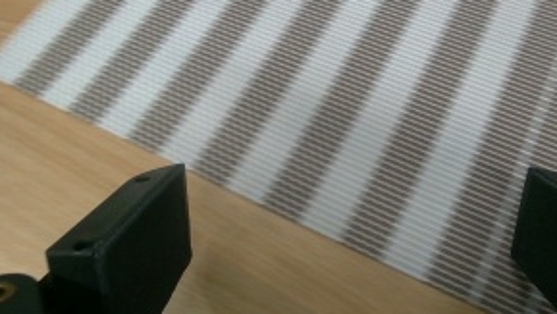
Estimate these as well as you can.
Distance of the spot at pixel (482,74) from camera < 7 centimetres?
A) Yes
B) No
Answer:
B) No
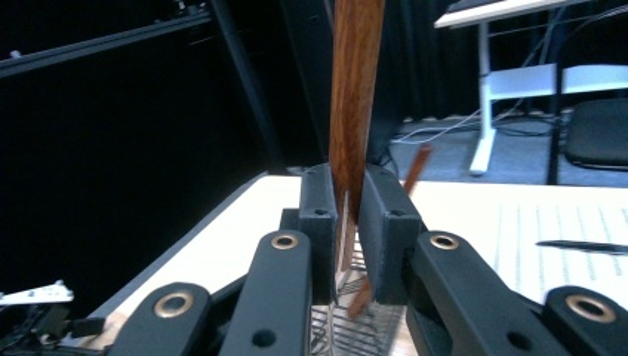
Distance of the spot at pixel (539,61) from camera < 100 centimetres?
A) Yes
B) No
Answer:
B) No
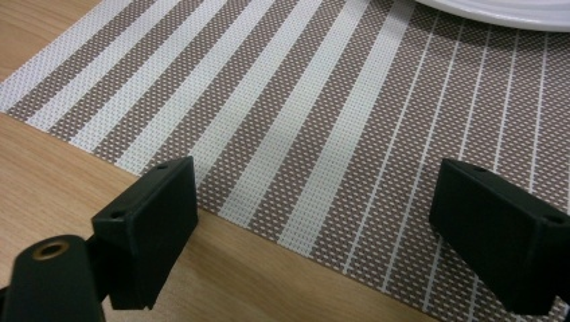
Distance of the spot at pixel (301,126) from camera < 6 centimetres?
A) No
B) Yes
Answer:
A) No
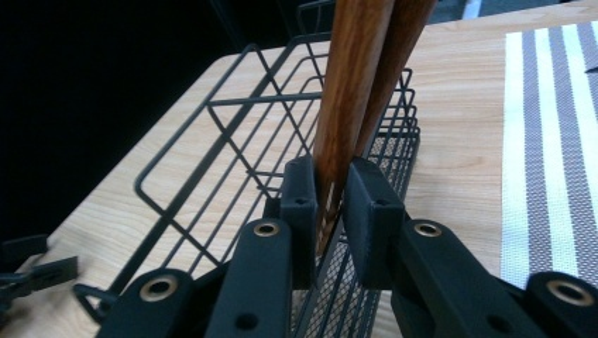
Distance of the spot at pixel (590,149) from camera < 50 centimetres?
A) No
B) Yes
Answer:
B) Yes
